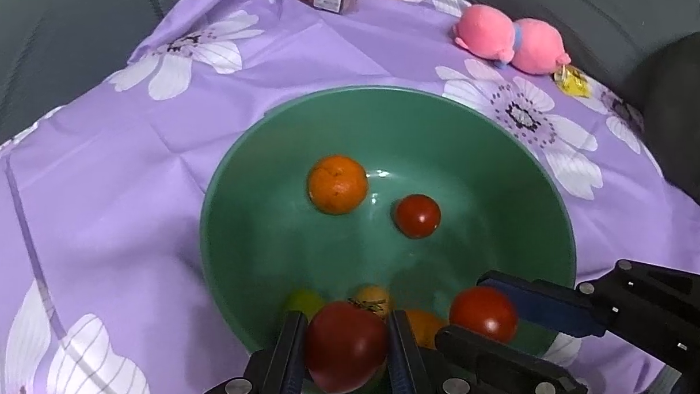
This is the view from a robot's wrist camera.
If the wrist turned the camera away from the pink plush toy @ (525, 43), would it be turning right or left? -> left
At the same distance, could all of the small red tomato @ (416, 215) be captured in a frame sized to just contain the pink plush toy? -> yes
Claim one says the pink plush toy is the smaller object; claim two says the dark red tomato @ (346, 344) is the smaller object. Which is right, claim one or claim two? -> claim two
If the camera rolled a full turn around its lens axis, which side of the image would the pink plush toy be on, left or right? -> right
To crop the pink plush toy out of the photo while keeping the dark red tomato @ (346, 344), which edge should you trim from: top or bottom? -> top
